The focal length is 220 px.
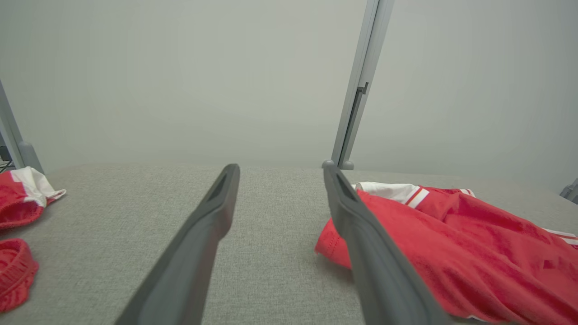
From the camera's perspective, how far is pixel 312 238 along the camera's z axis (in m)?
0.261

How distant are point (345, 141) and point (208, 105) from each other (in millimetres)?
442

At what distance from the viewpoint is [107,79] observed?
0.580 m

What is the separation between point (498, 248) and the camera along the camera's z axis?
0.801ft

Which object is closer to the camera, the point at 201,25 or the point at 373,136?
the point at 201,25

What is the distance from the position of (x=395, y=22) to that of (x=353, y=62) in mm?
145

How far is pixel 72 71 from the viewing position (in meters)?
0.564

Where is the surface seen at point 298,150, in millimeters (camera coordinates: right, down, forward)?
(38, -23, 718)

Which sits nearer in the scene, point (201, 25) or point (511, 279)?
point (511, 279)

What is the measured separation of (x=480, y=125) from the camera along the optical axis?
27.95 inches

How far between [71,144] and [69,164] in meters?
0.077

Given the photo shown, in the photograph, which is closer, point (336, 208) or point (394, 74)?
point (336, 208)

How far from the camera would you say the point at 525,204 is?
1.275 feet

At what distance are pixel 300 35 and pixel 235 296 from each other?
58.5 cm

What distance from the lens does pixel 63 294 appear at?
17.8 centimetres

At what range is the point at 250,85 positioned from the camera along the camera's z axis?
61.5 centimetres

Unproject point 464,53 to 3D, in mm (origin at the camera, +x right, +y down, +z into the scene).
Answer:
(511, -298, 606)

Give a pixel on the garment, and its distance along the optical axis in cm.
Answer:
[451,248], 20.0 cm
